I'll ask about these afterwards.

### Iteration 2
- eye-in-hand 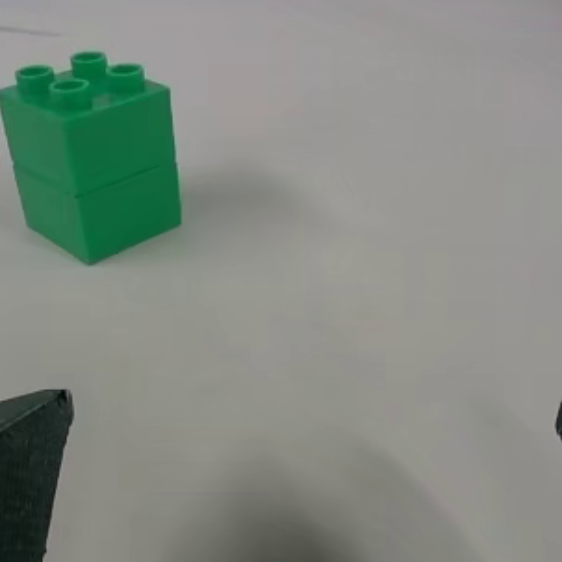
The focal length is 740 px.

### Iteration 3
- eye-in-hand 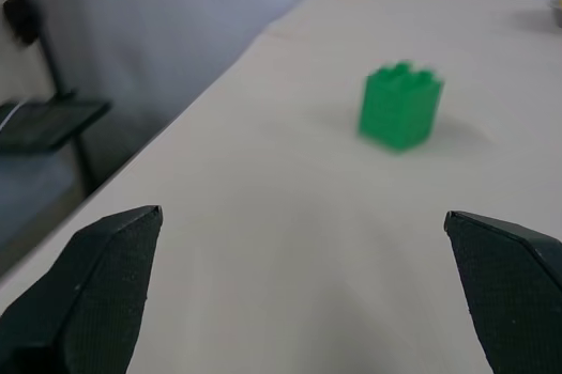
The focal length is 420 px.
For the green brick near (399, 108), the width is 0.047 m.
